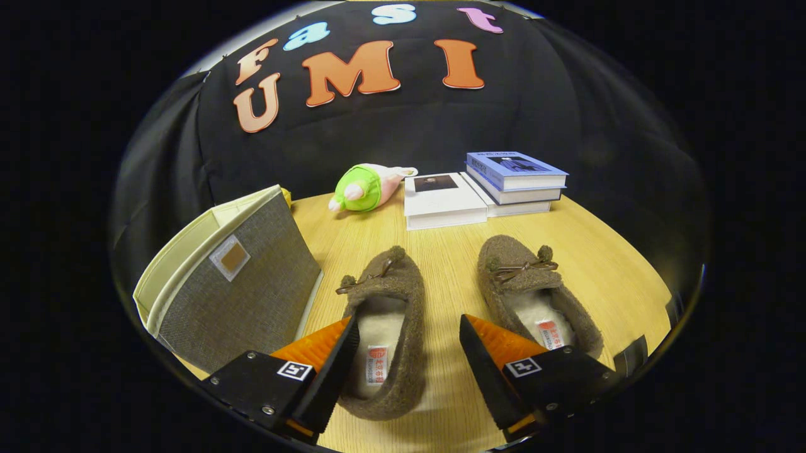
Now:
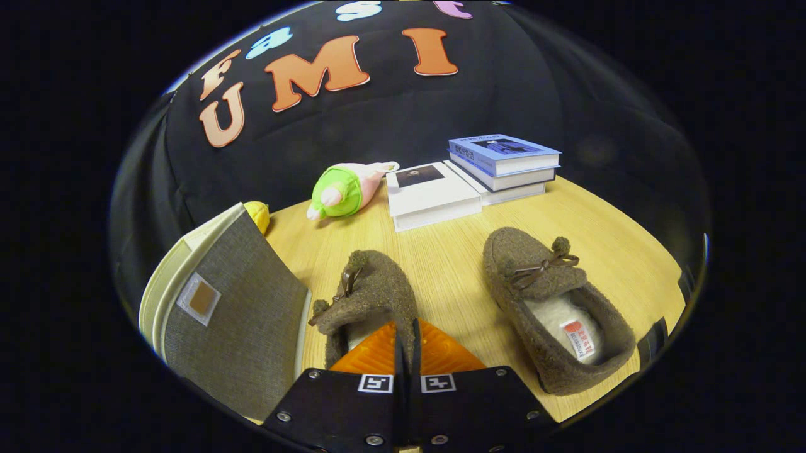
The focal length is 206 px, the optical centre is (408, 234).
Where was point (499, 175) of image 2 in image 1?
[506, 190]
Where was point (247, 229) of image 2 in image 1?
[280, 208]
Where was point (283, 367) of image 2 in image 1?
[284, 334]
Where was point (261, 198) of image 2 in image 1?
[285, 185]
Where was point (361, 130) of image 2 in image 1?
[388, 134]
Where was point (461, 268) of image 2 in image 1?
[459, 266]
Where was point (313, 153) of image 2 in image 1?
[339, 150]
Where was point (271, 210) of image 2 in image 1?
[293, 197]
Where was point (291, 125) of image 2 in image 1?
[322, 121]
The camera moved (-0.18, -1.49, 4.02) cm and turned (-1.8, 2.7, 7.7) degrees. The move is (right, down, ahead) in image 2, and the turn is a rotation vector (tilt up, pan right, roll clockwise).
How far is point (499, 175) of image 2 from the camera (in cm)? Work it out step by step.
Match in image 1: (506, 190)
Lens distortion: too large to triangulate
Depth: about 31.5 cm
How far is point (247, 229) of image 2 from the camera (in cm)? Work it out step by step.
Match in image 1: (280, 208)
Lens distortion: too large to triangulate
Depth: about 17.0 cm
